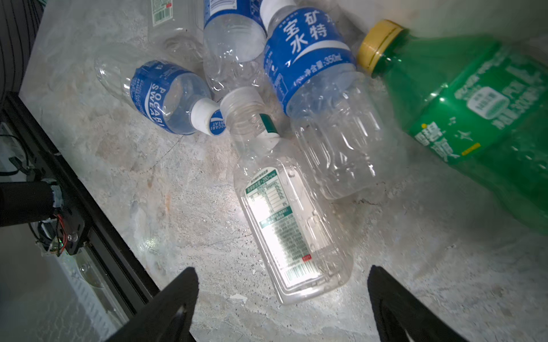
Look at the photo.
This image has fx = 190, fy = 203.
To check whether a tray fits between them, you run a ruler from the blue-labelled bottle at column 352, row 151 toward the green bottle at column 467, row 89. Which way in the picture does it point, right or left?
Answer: right
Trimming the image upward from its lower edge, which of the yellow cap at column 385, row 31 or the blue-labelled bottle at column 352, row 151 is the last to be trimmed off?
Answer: the yellow cap
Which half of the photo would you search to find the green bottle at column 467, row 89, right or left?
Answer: right
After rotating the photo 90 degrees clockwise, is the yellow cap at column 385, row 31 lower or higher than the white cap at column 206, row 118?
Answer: lower
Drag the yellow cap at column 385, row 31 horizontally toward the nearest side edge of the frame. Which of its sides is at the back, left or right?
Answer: left
